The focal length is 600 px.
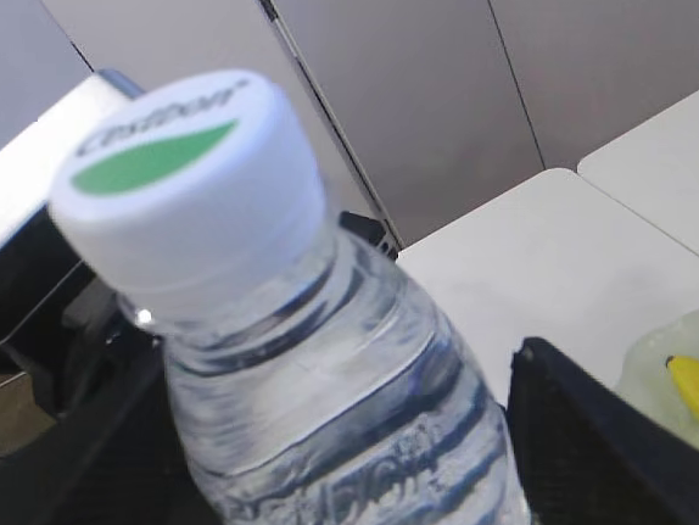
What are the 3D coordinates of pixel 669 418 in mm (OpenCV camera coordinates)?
(225, 109, 429)

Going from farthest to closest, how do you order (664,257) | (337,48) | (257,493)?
(337,48) → (664,257) → (257,493)

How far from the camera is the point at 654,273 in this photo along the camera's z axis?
0.56 m

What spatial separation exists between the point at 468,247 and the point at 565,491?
24.55 inches

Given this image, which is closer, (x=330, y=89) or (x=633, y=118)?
(x=330, y=89)

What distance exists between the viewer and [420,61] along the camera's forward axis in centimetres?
99.3

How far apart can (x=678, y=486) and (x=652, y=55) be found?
1166mm

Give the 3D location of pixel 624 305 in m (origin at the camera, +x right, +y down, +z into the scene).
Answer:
(0.251, 0.039, 0.553)

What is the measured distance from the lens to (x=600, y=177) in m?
0.70

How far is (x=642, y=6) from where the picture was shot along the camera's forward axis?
992mm

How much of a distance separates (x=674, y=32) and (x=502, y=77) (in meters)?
0.30

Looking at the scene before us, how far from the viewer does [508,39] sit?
1.02m

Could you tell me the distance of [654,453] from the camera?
0.08 meters

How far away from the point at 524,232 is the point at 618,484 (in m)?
0.63

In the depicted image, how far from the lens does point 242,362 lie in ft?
0.32

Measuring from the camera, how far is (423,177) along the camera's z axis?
1122 mm

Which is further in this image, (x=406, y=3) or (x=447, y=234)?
(x=406, y=3)
